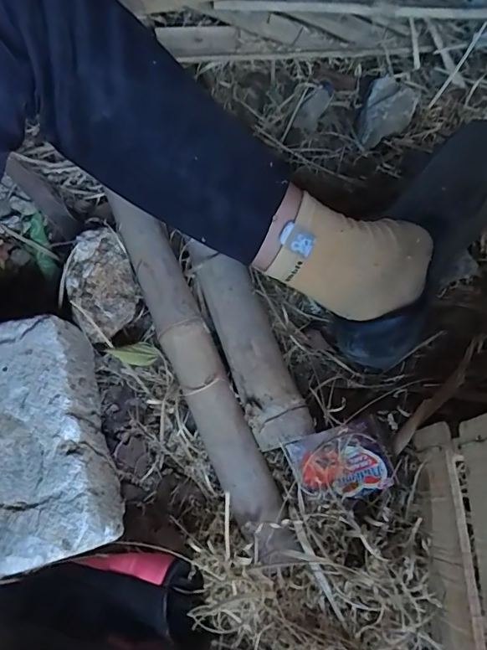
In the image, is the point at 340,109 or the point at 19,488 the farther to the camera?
the point at 340,109

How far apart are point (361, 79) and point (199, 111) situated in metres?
0.31

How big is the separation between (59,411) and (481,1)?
710 millimetres

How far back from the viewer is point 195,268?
0.48 m

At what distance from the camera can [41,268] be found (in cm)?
52.8

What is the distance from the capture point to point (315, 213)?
16.91 inches

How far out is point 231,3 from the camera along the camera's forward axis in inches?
21.68

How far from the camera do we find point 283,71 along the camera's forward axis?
0.59 m

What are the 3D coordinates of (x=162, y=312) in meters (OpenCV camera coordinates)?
(-0.080, -0.013, 0.465)

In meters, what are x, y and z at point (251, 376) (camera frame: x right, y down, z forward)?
(0.007, 0.048, 0.439)

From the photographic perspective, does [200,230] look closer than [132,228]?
Yes

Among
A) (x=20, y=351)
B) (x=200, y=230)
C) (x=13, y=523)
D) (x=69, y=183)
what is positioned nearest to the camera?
(x=13, y=523)

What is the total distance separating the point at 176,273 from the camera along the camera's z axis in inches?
19.03

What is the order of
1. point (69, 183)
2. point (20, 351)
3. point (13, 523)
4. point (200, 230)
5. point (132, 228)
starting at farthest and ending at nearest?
point (69, 183), point (132, 228), point (200, 230), point (20, 351), point (13, 523)

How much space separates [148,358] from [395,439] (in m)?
0.26

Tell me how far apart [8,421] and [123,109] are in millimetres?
267

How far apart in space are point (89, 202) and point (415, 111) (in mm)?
421

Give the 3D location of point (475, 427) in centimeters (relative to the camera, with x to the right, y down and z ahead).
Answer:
(15.6, 6.9, 31.7)

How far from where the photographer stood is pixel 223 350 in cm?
46.4

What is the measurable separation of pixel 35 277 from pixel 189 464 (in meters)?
0.27

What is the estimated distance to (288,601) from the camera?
0.40 meters

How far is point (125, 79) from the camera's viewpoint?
0.38 meters

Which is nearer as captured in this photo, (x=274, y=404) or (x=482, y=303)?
(x=274, y=404)
